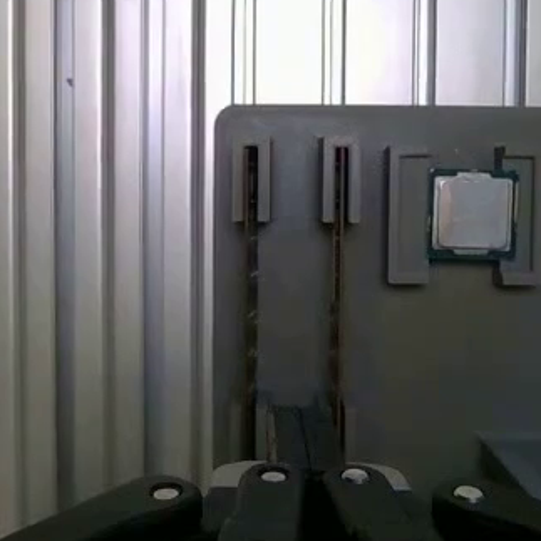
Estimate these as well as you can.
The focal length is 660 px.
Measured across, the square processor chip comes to 0.035m.
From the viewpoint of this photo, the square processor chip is 0.268m away.
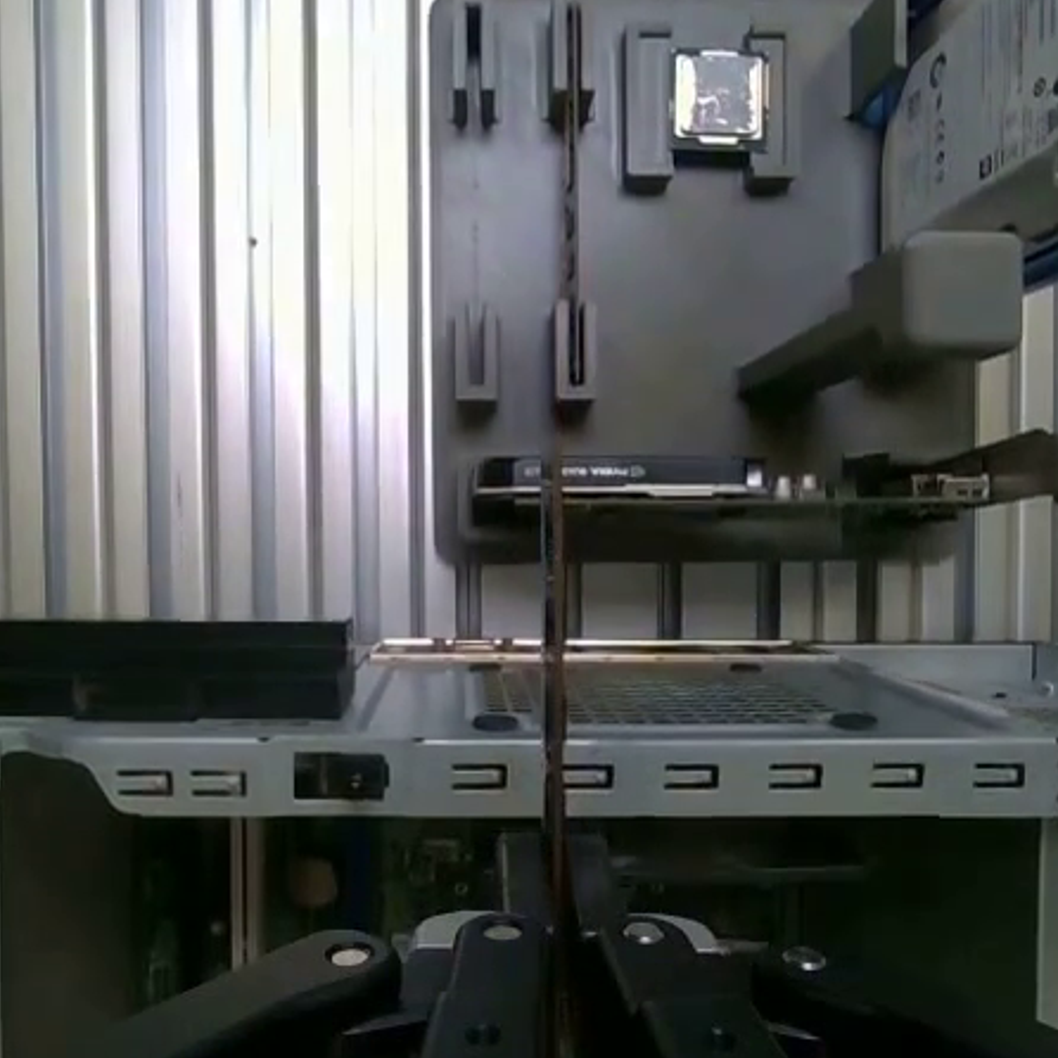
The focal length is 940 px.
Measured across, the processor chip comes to 0.033m.
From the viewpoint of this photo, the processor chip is 0.340m away.
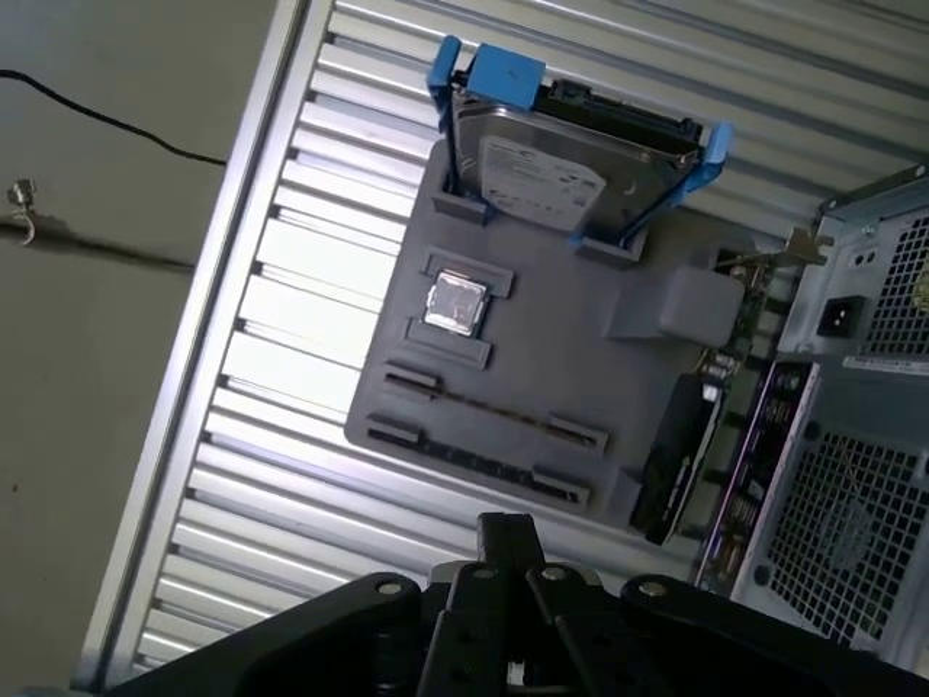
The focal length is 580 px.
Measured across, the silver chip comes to 0.035m.
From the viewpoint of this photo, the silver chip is 0.357m away.
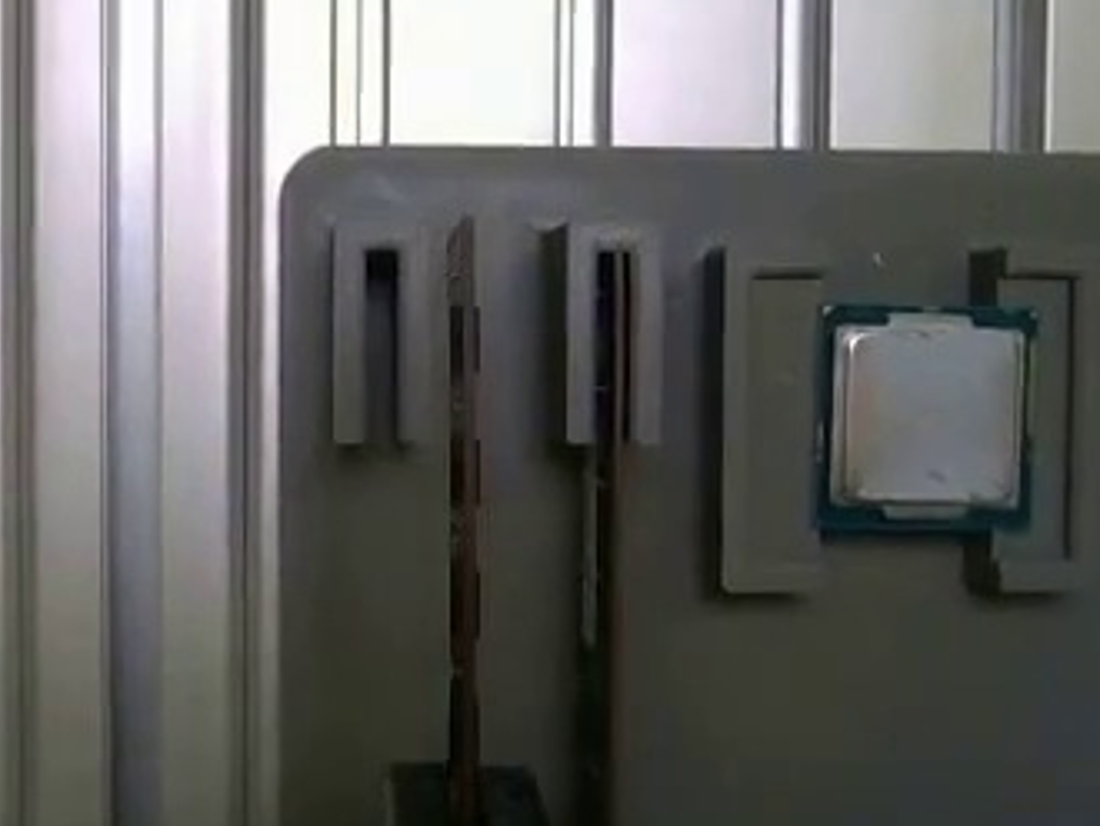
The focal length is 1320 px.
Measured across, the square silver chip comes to 0.033m.
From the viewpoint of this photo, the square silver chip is 0.215m away.
